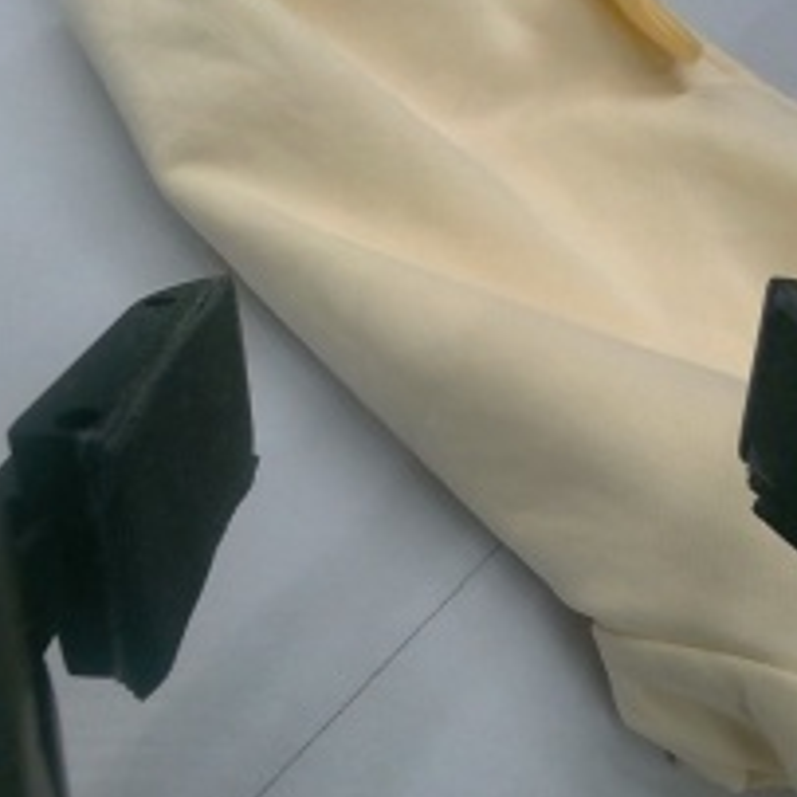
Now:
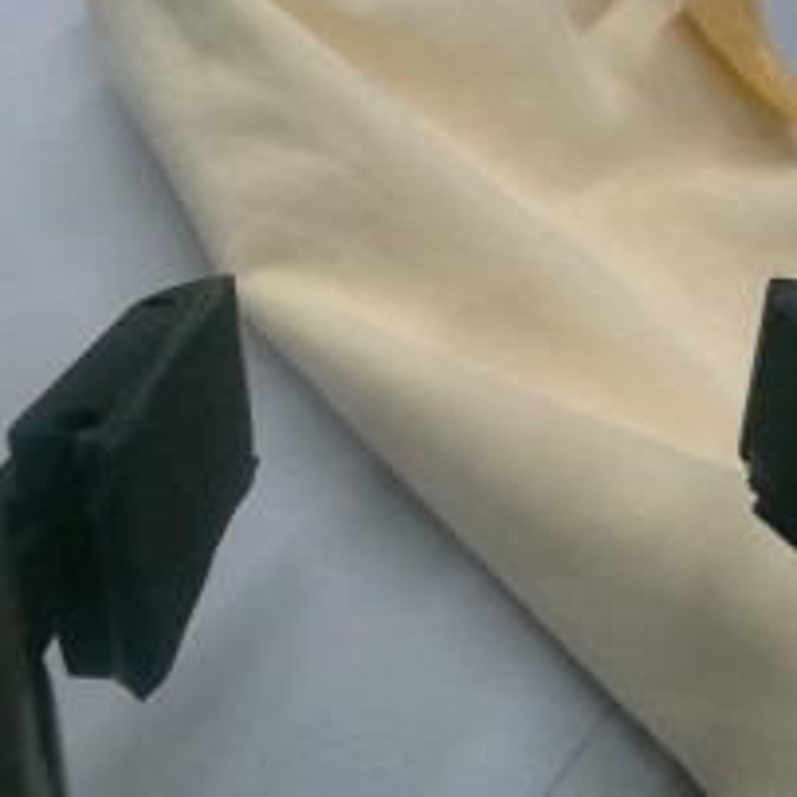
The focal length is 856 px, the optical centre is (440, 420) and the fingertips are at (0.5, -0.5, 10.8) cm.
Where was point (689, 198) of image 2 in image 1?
[579, 122]
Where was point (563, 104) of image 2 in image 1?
[465, 38]
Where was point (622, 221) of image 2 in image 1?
[521, 143]
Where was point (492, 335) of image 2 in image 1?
[396, 227]
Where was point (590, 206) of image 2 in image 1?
[493, 130]
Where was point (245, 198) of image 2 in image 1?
[171, 101]
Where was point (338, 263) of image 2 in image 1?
[254, 159]
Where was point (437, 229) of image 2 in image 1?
[340, 131]
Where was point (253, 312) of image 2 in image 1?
[176, 199]
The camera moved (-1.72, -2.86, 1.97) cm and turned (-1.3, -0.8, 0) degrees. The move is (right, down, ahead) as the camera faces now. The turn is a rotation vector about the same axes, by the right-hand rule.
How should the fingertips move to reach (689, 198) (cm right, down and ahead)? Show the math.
In image 1: (579, 122)
Lens distortion: small
Without the rotation = (579, 122) rotated by (1.3, 0.8, 0) degrees = (592, 99)
Disparity in y = 99 − 198 = -99 px
Pixels from centre = 99 − 420 = -321 px
Depth = (focal length × move down − pixels from centre × move ahead) / disparity = (856 × (-2.86) − (-321) × 1.97) / (-99) = (-2448.16 − (-632.37)) / (-99) = -1815.79 / (-99) = 18.3 cm
Right of the camera = (x − centre x) × depth / focal length = (689 − 440) × 18.3 / 856 = 5.3 cm
Down from the camera = (y − centre y) × depth / focal length = (198 − 420) × 18.3 / 856 = -4.7 cm
Offset = (right, down, depth) − fingertips = (5.3, -4.7, 18.3) − (0.5, -0.5, 10.8) = (4.8, -4.2, 7.5) cm
Is that point where the fingertips would close? no
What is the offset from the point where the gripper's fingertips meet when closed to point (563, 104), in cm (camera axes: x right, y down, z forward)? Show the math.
In image 1: (465, 38)
Lens distortion: small
Without the rotation = (465, 38) rotated by (1.3, 0.8, 0) degrees = (477, 14)
Disparity in y = 14 − 104 = -90 px
Pixels from centre = 14 − 420 = -406 px
Depth = (focal length × move down − pixels from centre × move ahead) / disparity = (856 × (-2.86) − (-406) × 1.97) / (-90) = (-2448.16 − (-799.82)) / (-90) = -1648.34 / (-90) = 18.3 cm
Right of the camera = (x − centre x) × depth / focal length = (563 − 440) × 18.3 / 856 = 2.6 cm
Down from the camera = (y − centre y) × depth / focal length = (104 − 420) × 18.3 / 856 = -6.8 cm
Offset = (right, down, depth) − fingertips = (2.6, -6.8, 18.3) − (0.5, -0.5, 10.8) = (2.1, -6.3, 7.5) cm
Is that point where the fingertips would close? no
